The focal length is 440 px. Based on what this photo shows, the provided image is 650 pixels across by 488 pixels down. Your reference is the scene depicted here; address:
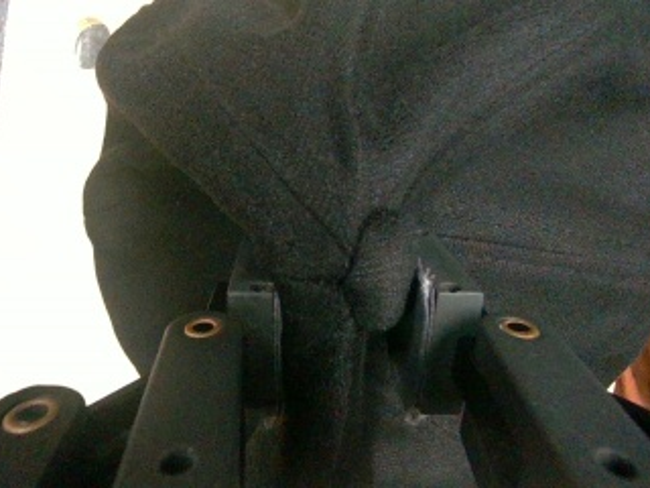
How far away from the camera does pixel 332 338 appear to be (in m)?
0.085

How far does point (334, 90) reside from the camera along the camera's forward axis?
0.304 feet

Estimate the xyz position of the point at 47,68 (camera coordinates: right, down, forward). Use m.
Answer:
(-0.267, -0.169, 0.404)

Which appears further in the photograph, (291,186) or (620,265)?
(620,265)

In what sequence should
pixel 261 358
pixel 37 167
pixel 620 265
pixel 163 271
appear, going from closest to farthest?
pixel 261 358, pixel 163 271, pixel 620 265, pixel 37 167

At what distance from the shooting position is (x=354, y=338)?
0.086m

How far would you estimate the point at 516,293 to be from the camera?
16.2 centimetres

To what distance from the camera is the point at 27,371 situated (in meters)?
0.419

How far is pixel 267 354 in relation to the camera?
8.0 cm

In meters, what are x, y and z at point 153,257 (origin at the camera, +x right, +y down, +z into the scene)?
(-0.061, 0.005, 0.153)

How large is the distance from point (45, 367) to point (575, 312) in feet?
1.494

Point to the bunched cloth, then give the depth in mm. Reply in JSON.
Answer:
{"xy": [342, 295], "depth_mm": 84}

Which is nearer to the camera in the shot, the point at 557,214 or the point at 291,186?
the point at 291,186

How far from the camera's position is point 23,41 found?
40.5 centimetres

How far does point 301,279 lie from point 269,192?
0.018 meters

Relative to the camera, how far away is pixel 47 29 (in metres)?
0.403

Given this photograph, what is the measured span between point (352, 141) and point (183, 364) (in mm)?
54

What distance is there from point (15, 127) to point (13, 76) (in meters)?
0.049
